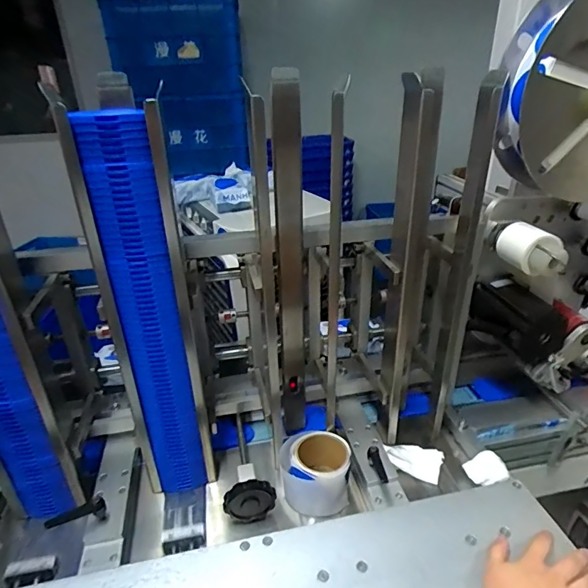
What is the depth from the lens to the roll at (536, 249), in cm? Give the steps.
Opposite edges: (497, 236), (565, 267)
Physical size parallel to the image plane ≈ 13.0 cm
Apparent size = √((565 - 497)² + (267 - 236)²) = 75 px
Focal length ≈ 420 px
Depth = focal length · physical size / apparent size = 420 · 13.0 / 75 = 72.8 cm
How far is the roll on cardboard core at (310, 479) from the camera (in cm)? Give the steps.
Opposite edges: (315, 430), (315, 518)
Physical size parallel to the image plane ≈ 13.9 cm
Apparent size = 518 - 430 = 88 px
Depth = focal length · physical size / apparent size = 420 · 13.9 / 88 = 66.3 cm
